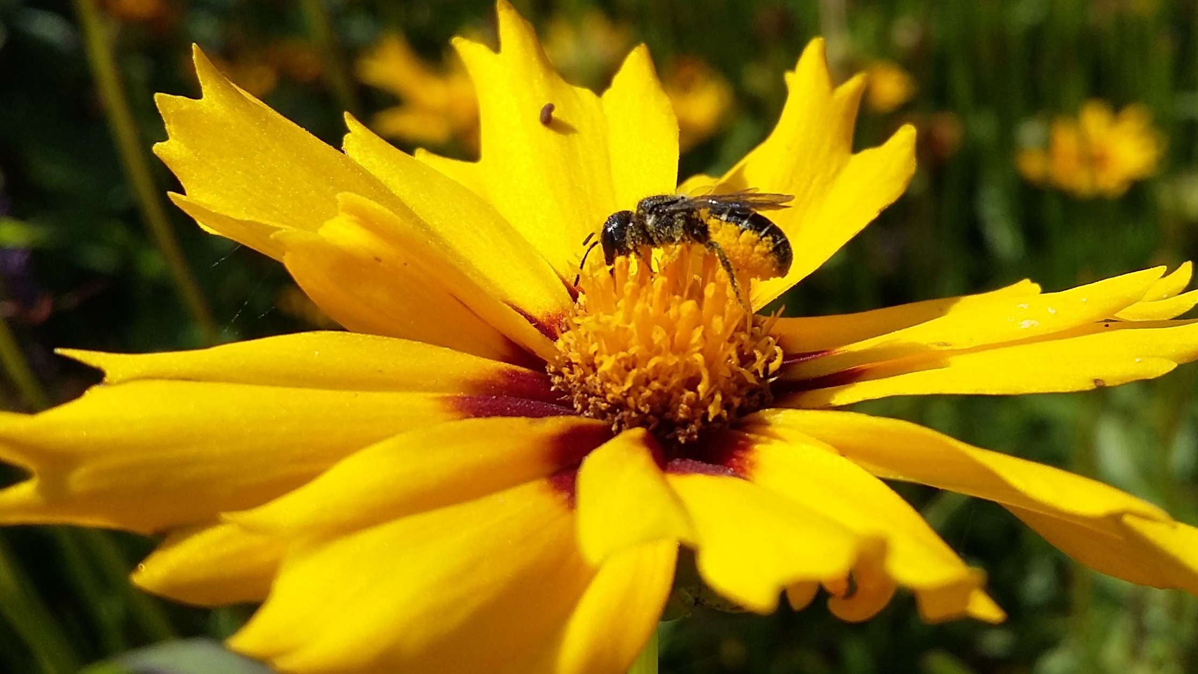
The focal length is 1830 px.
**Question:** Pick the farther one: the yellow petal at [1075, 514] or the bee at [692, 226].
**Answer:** bee

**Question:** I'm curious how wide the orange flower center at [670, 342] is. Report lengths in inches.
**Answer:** 0.4

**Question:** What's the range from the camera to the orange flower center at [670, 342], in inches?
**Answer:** 3.3

